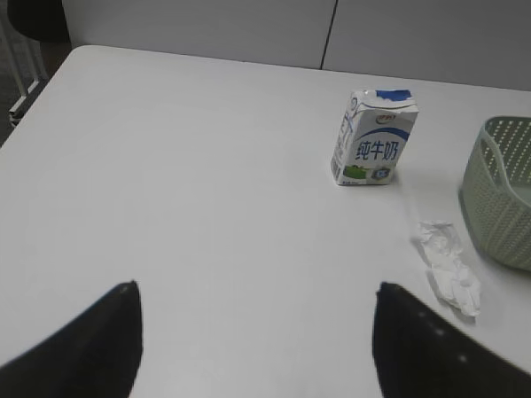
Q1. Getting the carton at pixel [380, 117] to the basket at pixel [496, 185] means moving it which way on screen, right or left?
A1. Right

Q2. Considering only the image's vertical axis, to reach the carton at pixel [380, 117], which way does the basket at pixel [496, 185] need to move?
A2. Up

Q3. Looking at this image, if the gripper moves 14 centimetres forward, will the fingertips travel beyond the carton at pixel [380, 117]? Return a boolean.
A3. False

